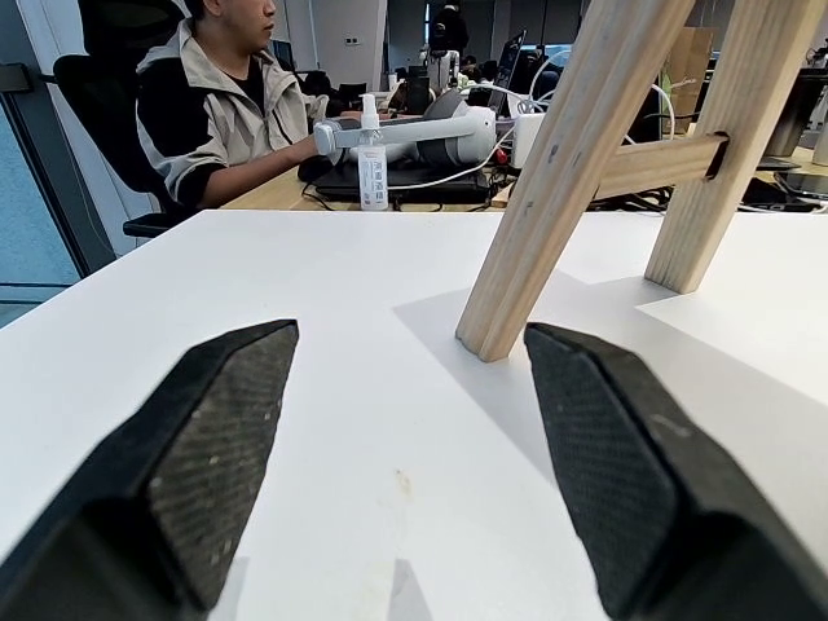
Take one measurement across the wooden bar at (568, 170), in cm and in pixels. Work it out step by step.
Actual size ≈ 3.6 cm
Edge pixels: (532, 151), (597, 185)
Size in the image = √((597 - 532)² + (185 - 151)²) = 73 px
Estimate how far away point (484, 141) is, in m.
0.607
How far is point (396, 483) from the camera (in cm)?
16.6
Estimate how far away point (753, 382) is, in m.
0.215
